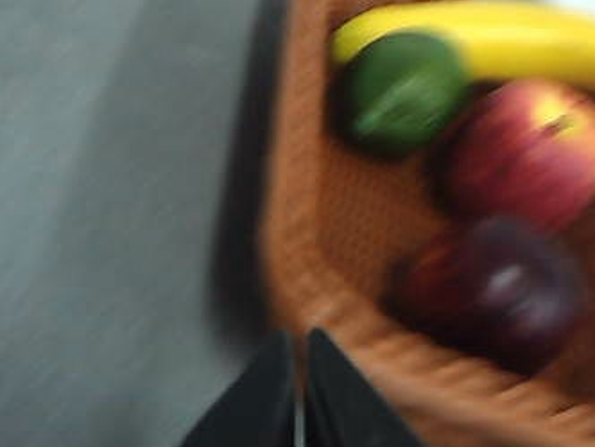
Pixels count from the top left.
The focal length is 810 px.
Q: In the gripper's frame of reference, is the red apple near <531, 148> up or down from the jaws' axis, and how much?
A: Down: 4.7 centimetres
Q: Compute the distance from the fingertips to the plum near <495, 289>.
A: Approximately 17.2 centimetres
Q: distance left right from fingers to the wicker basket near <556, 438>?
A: Right: 7.4 centimetres
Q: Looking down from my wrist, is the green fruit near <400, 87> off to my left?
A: No
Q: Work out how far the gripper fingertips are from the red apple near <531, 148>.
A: Approximately 24.8 centimetres
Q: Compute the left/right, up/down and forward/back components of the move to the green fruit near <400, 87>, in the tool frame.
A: Right: 4.4 centimetres, down: 2.6 centimetres, forward: 24.8 centimetres
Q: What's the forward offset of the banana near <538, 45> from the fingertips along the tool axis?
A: Approximately 31.7 centimetres
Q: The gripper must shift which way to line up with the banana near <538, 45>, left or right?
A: Right
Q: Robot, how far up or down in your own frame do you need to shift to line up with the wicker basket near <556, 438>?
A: Down: 9.1 centimetres
